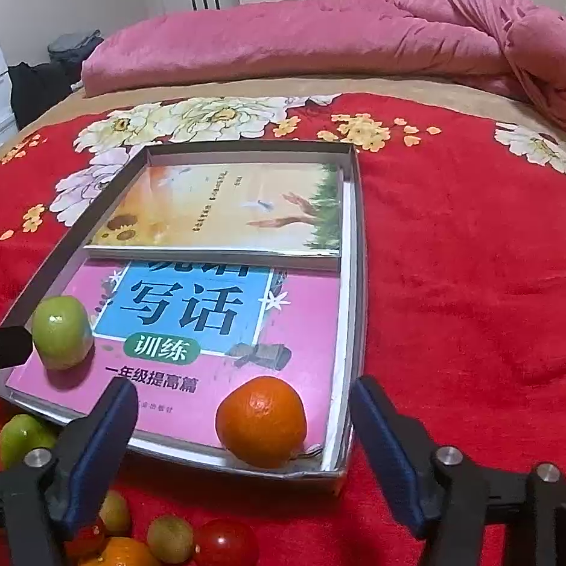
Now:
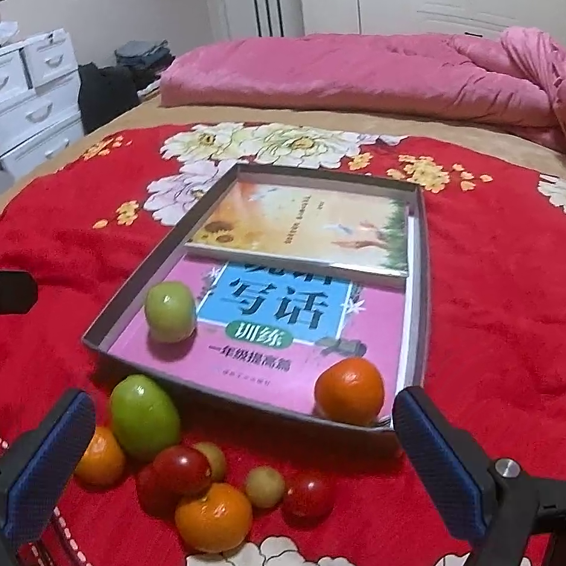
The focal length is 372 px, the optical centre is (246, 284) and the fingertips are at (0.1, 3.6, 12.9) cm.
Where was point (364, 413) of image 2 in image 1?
[277, 451]
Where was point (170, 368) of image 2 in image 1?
[65, 399]
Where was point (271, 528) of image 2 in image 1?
out of view
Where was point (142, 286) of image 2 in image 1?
[38, 303]
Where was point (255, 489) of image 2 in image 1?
[157, 544]
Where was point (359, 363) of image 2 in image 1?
[270, 383]
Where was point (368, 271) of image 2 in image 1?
[292, 254]
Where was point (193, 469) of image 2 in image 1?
[79, 527]
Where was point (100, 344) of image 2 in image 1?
out of view
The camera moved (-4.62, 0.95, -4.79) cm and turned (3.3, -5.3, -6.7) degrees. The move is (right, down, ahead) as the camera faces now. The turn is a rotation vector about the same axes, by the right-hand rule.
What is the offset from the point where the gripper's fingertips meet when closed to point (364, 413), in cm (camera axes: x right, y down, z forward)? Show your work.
In image 1: (277, 451)
Lens distortion: too large to triangulate
Depth ≈ 18.5 cm
Right of the camera ≈ 6.4 cm
Down from the camera ≈ 6.9 cm
From the fingertips = (right, down, depth) − fingertips = (6.4, 6.9, 18.5) − (0.1, 3.6, 12.9) = (6.3, 3.3, 5.6) cm
Would the fingertips close on that exact spot? no
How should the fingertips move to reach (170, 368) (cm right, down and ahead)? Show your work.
In image 1: (65, 399)
Lens distortion: too large to triangulate
Depth ≈ 25.5 cm
Right of the camera ≈ -5.4 cm
Down from the camera ≈ 6.0 cm
From the fingertips = (right, down, depth) − fingertips = (-5.4, 6.0, 25.5) − (0.1, 3.6, 12.9) = (-5.5, 2.4, 12.6) cm
Would the fingertips close on that exact spot? no
